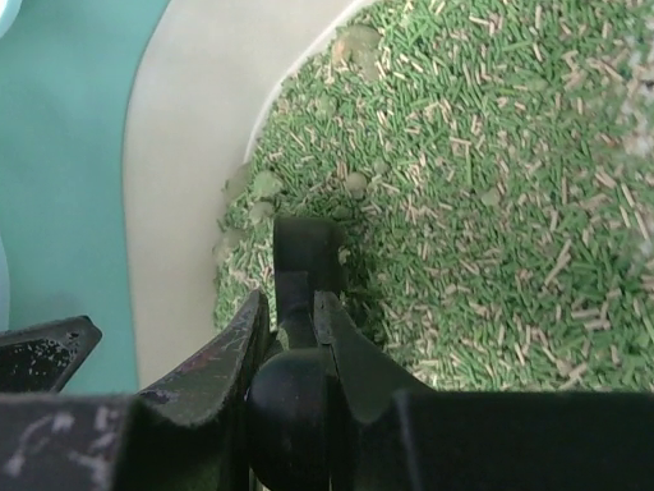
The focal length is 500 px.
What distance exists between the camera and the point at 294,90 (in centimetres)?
25.7

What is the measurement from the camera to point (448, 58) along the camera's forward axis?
0.191 m

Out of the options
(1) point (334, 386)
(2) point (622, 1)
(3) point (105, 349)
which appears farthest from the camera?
(3) point (105, 349)

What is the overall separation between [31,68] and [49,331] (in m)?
0.102

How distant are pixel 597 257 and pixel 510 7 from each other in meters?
0.091

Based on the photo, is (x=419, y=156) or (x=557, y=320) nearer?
(x=557, y=320)

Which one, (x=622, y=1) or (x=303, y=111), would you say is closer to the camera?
(x=622, y=1)

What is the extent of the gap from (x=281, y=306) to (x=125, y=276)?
0.117 meters

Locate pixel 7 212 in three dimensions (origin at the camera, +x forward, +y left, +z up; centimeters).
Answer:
(19.2, 12.7, 1.3)

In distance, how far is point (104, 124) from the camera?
0.225 m

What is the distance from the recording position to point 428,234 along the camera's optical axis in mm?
209

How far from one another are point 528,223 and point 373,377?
0.388 ft

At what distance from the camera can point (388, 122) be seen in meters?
0.213

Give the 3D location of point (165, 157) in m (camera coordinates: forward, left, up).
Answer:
(0.252, 0.083, 0.045)

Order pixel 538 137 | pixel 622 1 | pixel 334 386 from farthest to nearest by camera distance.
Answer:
pixel 538 137
pixel 622 1
pixel 334 386

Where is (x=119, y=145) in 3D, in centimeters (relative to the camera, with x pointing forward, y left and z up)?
(23.5, 9.9, 4.8)

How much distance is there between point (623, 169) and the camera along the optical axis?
15.6 centimetres

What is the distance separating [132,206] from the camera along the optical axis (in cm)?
24.7

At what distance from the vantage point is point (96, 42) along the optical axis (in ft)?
0.657

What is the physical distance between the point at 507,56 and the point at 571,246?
0.069 metres

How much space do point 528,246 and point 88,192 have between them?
0.617 feet

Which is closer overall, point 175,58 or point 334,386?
point 334,386

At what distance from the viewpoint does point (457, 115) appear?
0.193 m
